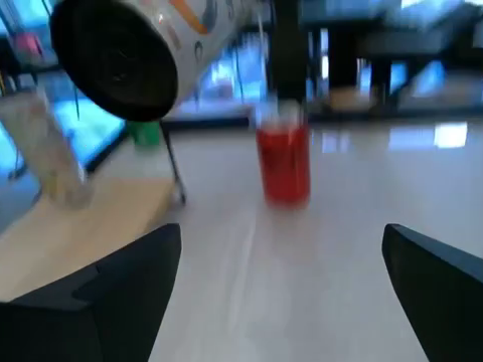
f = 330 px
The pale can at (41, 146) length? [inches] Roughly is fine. 6 inches
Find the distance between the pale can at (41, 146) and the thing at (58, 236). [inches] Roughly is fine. 4 inches
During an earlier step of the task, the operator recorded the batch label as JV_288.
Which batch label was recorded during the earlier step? JV_288
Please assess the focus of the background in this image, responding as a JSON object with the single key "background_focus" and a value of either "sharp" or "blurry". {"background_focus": "blurry"}
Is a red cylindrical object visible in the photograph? Yes, a red cylindrical object is visible.
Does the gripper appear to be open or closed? The gripper is open.
